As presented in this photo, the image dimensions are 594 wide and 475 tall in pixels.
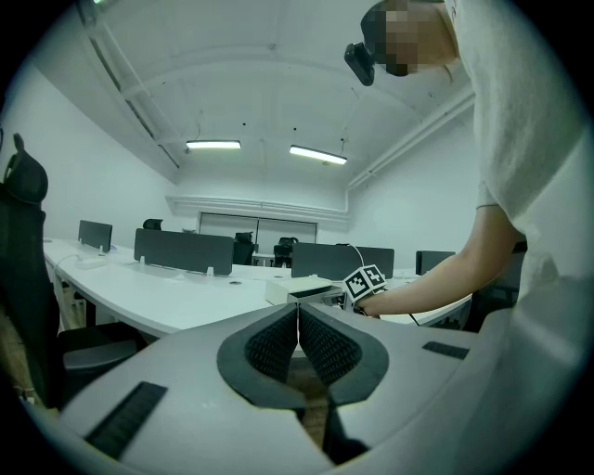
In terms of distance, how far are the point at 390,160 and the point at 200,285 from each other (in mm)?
3511

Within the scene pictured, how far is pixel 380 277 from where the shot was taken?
0.324 meters

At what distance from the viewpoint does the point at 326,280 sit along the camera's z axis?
595mm

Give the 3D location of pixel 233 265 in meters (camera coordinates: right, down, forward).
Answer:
(-0.607, 0.285, 1.268)

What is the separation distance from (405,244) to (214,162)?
5099 millimetres

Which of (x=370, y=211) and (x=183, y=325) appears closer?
(x=183, y=325)

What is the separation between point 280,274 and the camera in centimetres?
106.9

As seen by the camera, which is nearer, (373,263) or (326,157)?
(373,263)

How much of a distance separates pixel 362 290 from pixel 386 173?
3551 mm

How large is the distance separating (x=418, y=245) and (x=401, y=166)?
5.498ft

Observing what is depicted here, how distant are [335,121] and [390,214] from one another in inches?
87.68

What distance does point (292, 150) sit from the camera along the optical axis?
246.6 centimetres

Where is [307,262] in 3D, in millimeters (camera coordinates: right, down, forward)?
(68, 160, 857)

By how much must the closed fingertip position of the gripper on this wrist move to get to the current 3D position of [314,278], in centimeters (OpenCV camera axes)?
(7.3, 14.4, 52.0)

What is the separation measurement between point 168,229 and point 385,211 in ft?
18.464

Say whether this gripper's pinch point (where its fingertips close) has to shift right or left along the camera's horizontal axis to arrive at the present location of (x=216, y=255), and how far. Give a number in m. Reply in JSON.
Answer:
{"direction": "left", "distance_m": 0.495}

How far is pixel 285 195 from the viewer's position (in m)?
3.866

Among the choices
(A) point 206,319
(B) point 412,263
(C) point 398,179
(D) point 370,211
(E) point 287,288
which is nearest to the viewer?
(A) point 206,319

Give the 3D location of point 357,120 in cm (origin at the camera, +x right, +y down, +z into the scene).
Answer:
(117.0, -222.7, 210.7)

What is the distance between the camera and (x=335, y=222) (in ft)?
13.846

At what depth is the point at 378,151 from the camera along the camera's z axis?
281.6 centimetres

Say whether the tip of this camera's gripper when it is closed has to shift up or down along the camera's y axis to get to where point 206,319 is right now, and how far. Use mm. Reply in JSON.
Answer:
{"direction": "down", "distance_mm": 175}

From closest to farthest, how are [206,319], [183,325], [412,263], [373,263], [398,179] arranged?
[183,325] → [206,319] → [373,263] → [412,263] → [398,179]

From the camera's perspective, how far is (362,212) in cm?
363.7

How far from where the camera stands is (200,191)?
3.449 meters

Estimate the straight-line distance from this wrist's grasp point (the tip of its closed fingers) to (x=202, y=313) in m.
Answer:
0.411
